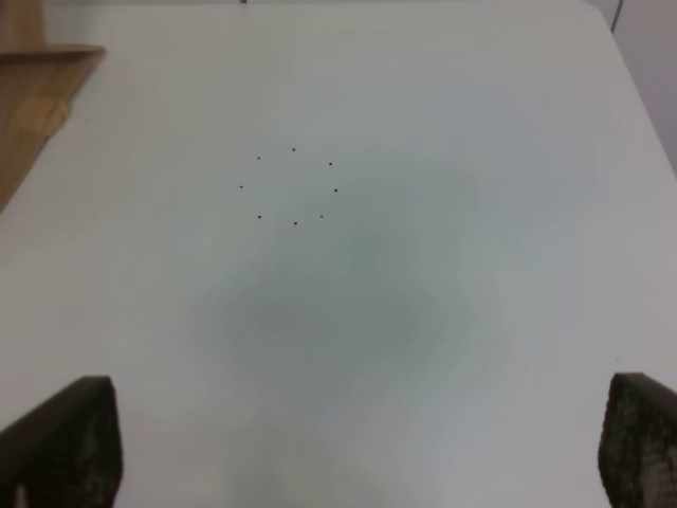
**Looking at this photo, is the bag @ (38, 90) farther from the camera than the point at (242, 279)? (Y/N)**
Y.

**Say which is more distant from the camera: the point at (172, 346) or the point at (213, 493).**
point at (172, 346)

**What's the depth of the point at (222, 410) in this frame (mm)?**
397

